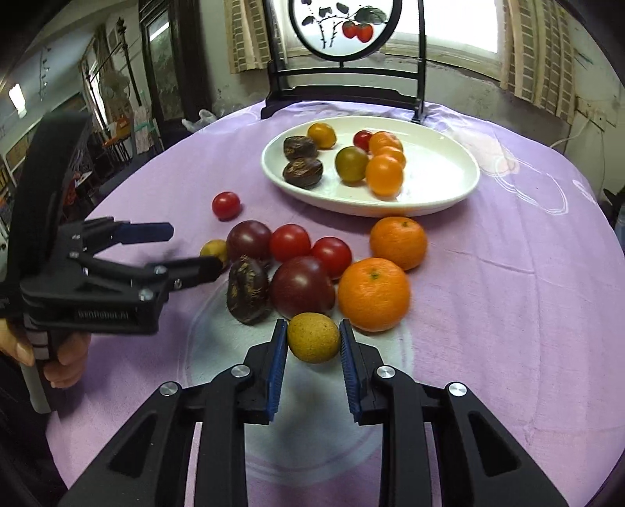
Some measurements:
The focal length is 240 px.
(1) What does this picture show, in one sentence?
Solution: It shows black grippers picking among colourful small fruits on a lilac-covered table, with a white plate of similar fruits behind them.
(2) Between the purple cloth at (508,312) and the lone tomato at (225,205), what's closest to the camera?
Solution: The purple cloth.
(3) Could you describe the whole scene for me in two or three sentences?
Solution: A table covered with a lilac cloth holds a cluster of small round fruits in red, orange, yellow and dark brown, with more of them on a white plate behind. Black gripper jaws reach in from the bottom edge around a yellowish fruit, and a hand on the left holds another black gripper device. Behind the plate is a black metal stand with a fruit design, near a bright window with checked curtains.
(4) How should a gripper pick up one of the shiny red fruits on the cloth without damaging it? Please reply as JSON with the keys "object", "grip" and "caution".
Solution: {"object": "shiny red fruit", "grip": "close the jaws gently on opposite sides around its middle", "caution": "avoid squeezing hard, since the skin may split, and keep it from rolling away"}
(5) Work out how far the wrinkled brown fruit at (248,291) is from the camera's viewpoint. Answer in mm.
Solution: 139 mm.
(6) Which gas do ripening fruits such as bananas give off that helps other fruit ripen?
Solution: Ethylene
